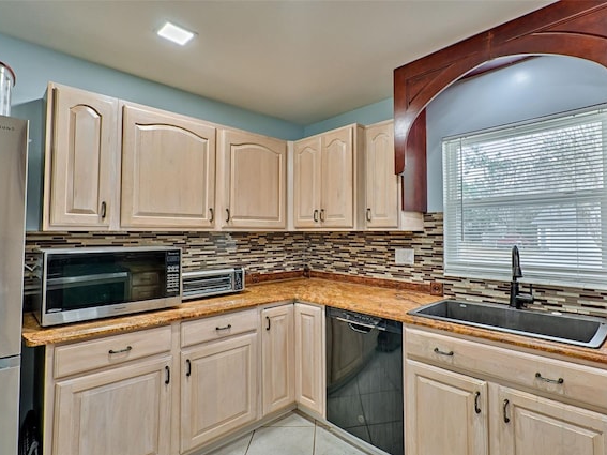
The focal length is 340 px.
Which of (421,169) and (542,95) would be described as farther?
(421,169)

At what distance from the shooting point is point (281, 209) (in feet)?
9.08

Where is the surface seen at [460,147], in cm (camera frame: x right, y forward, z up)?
(107, 227, 54)

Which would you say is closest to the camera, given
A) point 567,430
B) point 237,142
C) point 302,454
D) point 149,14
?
point 567,430

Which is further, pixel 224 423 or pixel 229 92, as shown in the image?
pixel 229 92

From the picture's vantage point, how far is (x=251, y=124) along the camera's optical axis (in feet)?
9.71

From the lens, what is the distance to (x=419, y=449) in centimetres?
173

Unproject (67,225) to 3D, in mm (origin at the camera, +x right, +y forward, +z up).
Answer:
(-1233, 1796, 11)

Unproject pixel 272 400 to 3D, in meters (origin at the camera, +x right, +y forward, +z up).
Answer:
(-0.21, 2.27, -1.16)

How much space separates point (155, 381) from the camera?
1793 mm

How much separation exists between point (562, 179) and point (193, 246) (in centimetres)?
242

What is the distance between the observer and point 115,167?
1956mm

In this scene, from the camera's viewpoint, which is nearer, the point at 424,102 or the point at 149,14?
the point at 149,14

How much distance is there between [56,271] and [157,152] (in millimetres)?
865

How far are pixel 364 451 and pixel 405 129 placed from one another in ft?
6.58

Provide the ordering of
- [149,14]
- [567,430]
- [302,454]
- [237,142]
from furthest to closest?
[237,142], [302,454], [149,14], [567,430]

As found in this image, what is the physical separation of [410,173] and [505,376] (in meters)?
1.33

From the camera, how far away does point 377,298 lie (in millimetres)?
2269

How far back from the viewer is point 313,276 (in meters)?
3.27

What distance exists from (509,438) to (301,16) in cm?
215

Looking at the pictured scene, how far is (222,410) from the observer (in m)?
2.04

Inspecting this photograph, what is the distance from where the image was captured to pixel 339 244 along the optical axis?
9.99 feet

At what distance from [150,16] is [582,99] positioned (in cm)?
226
